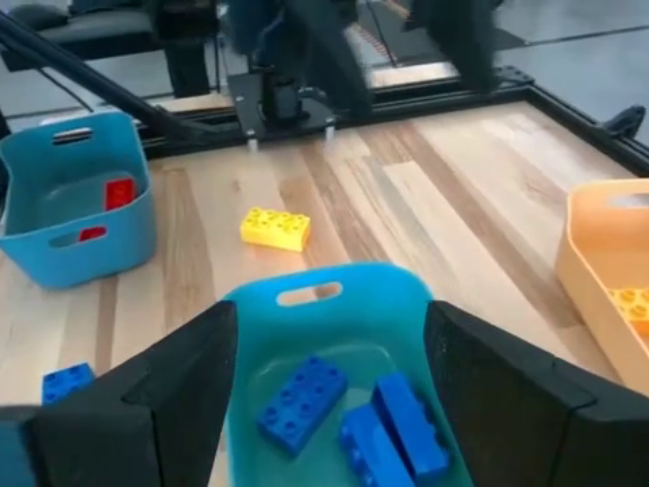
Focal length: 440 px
camera range to the spot at pixel (471, 456) (mm) ... 85
camera range to the spot at pixel (483, 172) (mm) ... 536
camera range to the spot at pixel (295, 323) (mm) ... 321
camera range to the spot at pixel (367, 152) (mm) ... 570
